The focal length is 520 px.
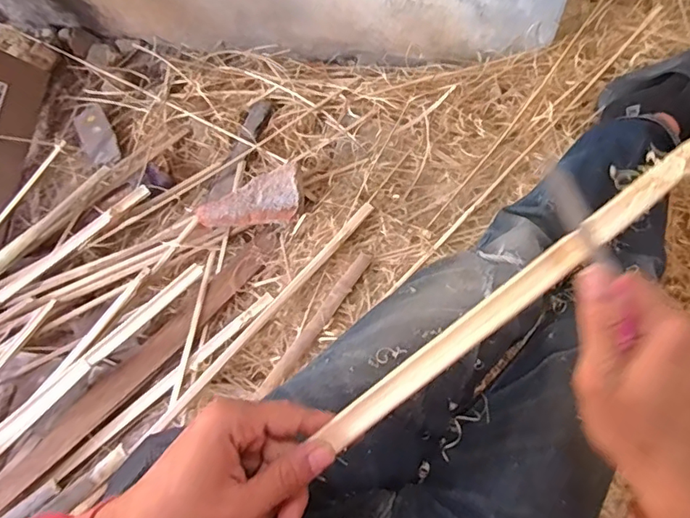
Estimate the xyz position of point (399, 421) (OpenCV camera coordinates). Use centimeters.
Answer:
(5.5, 15.6, 50.6)

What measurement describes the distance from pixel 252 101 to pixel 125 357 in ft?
1.687

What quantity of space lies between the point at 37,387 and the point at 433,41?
89.1cm

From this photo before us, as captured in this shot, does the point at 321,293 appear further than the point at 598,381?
Yes

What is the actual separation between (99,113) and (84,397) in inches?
21.59

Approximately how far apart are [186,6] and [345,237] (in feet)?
1.811

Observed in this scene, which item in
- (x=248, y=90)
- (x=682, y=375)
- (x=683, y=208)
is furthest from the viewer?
(x=248, y=90)

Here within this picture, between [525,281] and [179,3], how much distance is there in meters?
0.947

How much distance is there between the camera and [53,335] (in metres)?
0.955

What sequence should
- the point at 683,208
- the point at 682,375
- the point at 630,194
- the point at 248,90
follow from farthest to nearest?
the point at 248,90 → the point at 683,208 → the point at 630,194 → the point at 682,375

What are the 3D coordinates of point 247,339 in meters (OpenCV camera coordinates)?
(-0.150, 0.126, 0.857)

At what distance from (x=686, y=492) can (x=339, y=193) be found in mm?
727

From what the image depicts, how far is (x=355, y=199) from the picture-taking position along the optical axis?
910 mm

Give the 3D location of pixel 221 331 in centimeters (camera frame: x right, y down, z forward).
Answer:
(-19.5, 11.5, 87.9)

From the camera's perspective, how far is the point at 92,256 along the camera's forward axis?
963mm

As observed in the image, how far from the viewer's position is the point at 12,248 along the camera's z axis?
0.956 metres

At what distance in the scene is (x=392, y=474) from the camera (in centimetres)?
50.4

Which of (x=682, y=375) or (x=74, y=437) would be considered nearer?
(x=682, y=375)

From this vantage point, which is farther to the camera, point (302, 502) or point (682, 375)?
point (302, 502)

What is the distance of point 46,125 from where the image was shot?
42.90 inches

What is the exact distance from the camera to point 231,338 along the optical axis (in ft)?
2.836

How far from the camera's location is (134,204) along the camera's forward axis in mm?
958

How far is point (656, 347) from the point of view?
0.875 ft
